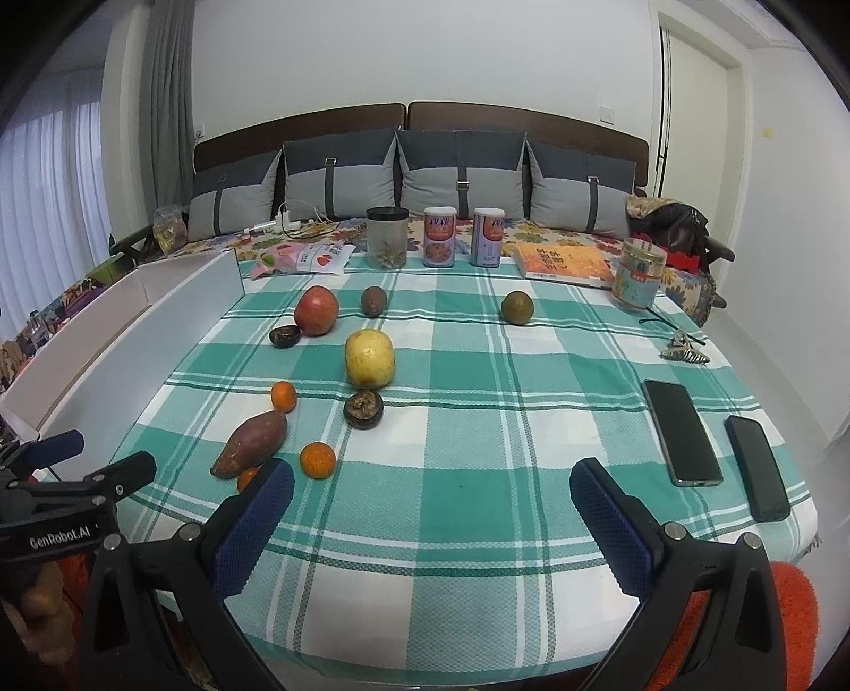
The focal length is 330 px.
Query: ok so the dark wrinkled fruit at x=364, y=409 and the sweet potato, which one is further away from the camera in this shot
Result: The dark wrinkled fruit
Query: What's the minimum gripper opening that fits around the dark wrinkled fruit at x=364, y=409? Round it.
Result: 4 cm
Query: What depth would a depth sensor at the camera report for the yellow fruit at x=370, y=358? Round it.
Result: 32 cm
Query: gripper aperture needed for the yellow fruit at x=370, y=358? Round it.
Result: 5 cm
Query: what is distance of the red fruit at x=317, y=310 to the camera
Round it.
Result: 41 cm
